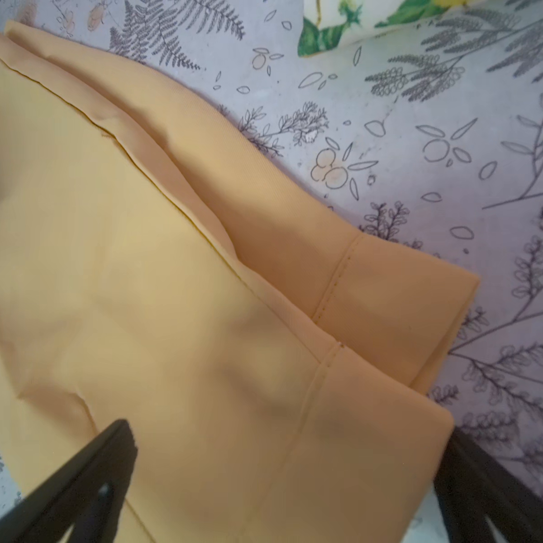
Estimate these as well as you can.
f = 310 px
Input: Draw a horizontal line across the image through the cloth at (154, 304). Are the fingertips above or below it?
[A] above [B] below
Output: [B] below
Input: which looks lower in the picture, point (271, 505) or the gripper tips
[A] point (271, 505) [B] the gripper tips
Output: [A] point (271, 505)
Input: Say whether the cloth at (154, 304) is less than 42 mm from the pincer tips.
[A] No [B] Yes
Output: [A] No
